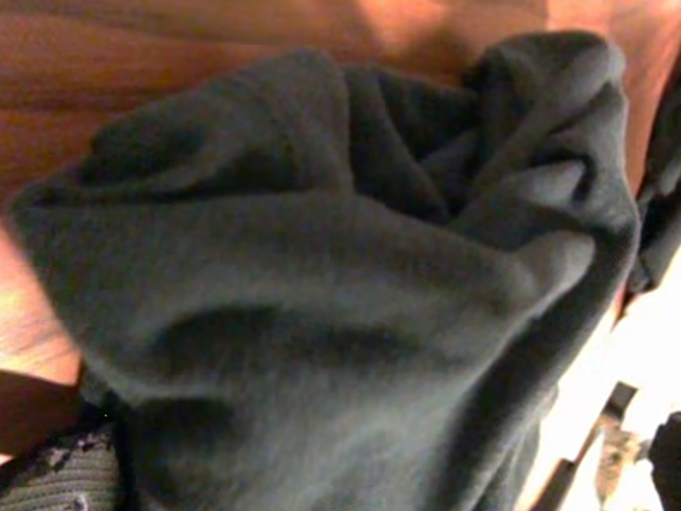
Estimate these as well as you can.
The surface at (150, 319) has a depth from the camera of 3.2 inches.
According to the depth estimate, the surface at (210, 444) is 3.4 inches from the camera.
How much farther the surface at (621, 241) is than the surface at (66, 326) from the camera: 1.6 inches.
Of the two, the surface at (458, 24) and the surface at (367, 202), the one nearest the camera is the surface at (367, 202).
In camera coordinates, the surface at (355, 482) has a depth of 3.9 inches.
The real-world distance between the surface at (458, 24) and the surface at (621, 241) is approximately 2.9 inches.
